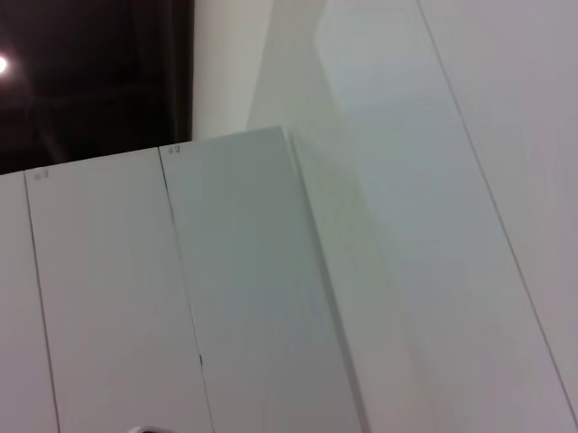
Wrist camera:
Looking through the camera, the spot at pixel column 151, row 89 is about 484.4cm away.
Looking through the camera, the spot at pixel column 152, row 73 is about 467.7cm away.
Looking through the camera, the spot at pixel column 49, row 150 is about 483.0cm away.
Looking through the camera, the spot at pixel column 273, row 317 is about 148.1cm away.
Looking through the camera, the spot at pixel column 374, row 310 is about 117.6cm away.
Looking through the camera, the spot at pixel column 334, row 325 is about 147.9cm away.
